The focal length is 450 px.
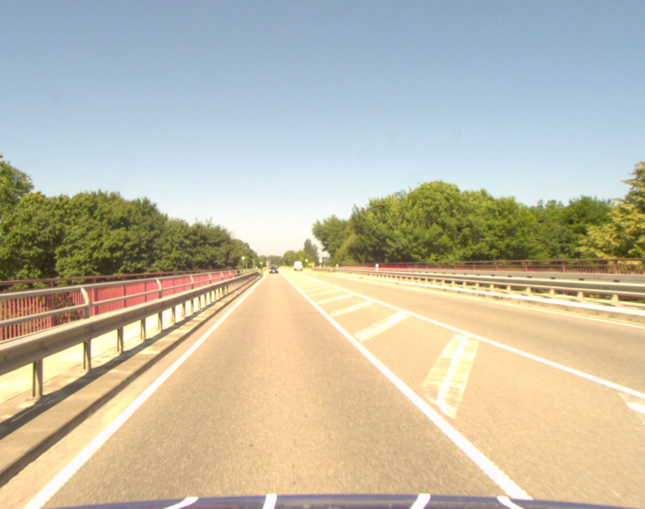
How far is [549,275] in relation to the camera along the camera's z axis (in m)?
15.2

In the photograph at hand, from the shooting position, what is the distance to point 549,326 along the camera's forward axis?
11.2 meters

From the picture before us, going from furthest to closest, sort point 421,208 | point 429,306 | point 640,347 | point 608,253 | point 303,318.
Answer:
point 421,208 → point 608,253 → point 429,306 → point 303,318 → point 640,347

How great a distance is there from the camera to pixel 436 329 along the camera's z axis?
36.5ft

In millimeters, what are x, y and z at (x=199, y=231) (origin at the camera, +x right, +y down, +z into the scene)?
(-14051, -2624, 49767)

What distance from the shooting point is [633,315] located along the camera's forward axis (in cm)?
1136

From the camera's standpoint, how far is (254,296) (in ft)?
79.2

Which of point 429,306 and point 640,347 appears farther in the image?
point 429,306

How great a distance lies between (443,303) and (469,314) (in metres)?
3.41

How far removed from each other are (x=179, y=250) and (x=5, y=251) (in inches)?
669

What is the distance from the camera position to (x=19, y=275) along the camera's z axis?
4151 centimetres

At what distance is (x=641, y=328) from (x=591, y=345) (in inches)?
94.7

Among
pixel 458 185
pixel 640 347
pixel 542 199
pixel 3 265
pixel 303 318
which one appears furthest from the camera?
pixel 542 199

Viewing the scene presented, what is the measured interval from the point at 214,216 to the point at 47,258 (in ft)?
63.6

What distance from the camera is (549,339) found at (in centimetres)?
951

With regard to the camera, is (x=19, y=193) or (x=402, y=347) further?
(x=19, y=193)

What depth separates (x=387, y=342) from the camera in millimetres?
9476

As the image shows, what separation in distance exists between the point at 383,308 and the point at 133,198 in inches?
1732

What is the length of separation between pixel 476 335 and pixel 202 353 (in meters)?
5.87

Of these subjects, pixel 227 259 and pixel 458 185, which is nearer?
pixel 227 259

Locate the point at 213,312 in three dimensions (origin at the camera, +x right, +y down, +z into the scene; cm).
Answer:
(-372, 196, 1478)

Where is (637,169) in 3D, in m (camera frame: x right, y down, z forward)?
(11.83, -3.20, 18.84)

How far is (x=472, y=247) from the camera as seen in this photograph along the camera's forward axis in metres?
61.5
